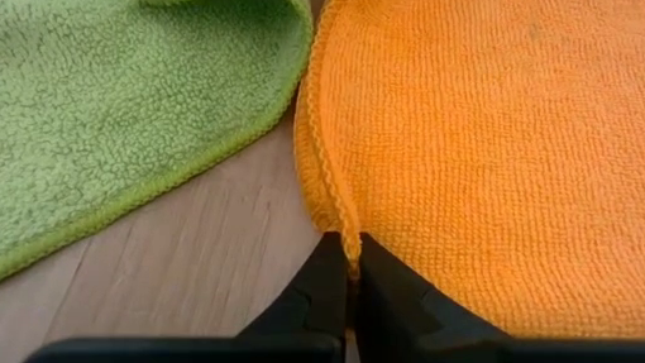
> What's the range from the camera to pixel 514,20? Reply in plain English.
I'd estimate 15.3 cm.
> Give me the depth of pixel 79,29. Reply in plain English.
Depth: 13.3 cm.
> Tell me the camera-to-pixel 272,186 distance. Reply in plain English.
Estimated at 12.3 cm.
